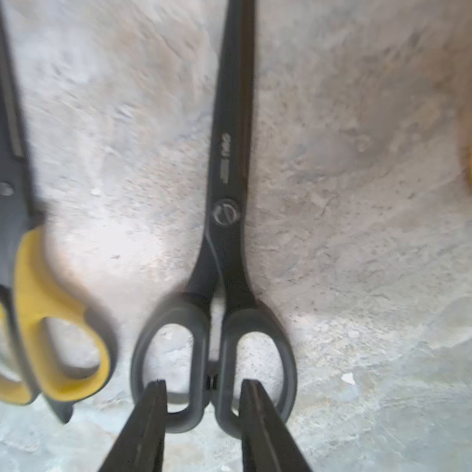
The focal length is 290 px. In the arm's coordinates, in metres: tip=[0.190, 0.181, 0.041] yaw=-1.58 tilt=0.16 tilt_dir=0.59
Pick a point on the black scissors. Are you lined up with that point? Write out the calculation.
Black scissors: at (228, 215)
Spot straight below the gripper: (214, 328)
Error right in the picture: about 0.005 m
Error up in the picture: about 0.044 m
Picture right, in the arm's axes = (cos(yaw), sin(yaw)) = (cos(-1.58), sin(-1.58)) = (-0.009, -1.000)
Picture up, in the arm's axes = (-sin(yaw), cos(yaw)) = (1.000, -0.009)
Move = error right * picture right + error up * picture up = 0.005 * (-0.009, -1.000) + 0.044 * (1.000, -0.009) = (0.044, -0.005) m
Goal = tip + move = (0.190, 0.181) + (0.044, -0.005) = (0.234, 0.176) m
Length of the move = sqrt(0.044^2 + (-0.005)^2) = 0.044 m
Lined up (within 0.02 m)? 0.044 >= 0.02, so no
